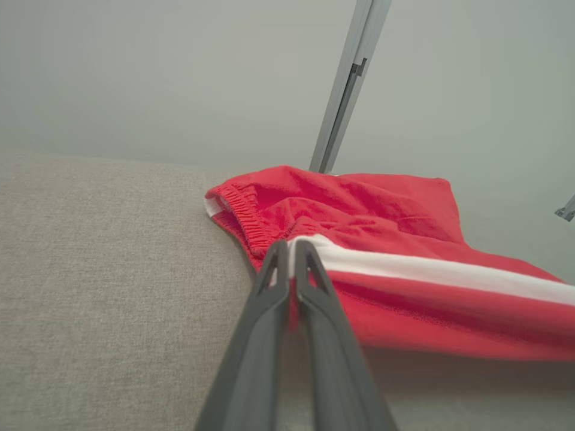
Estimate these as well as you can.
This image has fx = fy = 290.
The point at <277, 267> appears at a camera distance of 0.09 metres.
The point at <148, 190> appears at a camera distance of 0.28 metres.
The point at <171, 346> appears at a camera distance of 0.16 metres.
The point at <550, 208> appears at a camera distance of 1.01 metres.
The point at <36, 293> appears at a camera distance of 0.17 metres.
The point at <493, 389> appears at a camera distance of 0.17 metres.
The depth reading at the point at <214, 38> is 0.53 metres.
